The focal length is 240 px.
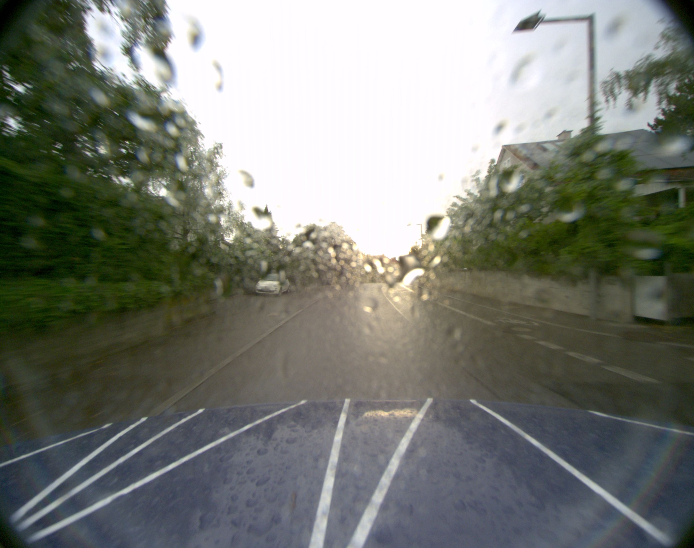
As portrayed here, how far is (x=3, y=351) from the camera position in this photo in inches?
130

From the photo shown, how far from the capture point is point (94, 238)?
16.2ft

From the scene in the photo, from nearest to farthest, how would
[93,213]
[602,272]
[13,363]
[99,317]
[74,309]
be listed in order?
1. [13,363]
2. [74,309]
3. [99,317]
4. [93,213]
5. [602,272]

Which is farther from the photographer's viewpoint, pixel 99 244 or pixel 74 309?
pixel 99 244

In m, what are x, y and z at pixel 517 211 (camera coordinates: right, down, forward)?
(7.61, -2.95, 10.98)

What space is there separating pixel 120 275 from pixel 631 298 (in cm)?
1215

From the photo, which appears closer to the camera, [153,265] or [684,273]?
[153,265]

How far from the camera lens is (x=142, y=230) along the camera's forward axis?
19.6 ft

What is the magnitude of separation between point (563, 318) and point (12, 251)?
42.6ft

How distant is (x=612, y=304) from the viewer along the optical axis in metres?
6.35

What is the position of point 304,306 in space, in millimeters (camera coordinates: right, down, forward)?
(-2106, 1438, 11750)

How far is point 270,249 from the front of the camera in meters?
21.2

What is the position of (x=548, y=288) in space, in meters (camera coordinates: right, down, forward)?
(6.98, 0.39, 8.51)

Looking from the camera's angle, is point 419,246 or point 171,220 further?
point 419,246

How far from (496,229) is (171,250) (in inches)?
558

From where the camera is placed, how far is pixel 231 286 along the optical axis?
18.2 m

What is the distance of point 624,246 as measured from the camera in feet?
19.0

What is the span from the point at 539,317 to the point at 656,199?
431 inches

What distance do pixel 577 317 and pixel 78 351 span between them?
1207 cm

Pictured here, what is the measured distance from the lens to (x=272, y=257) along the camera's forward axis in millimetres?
19719

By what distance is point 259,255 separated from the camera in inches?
729

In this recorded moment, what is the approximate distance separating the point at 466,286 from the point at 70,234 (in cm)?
1681

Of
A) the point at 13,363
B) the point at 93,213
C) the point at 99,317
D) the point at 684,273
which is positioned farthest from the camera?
the point at 684,273
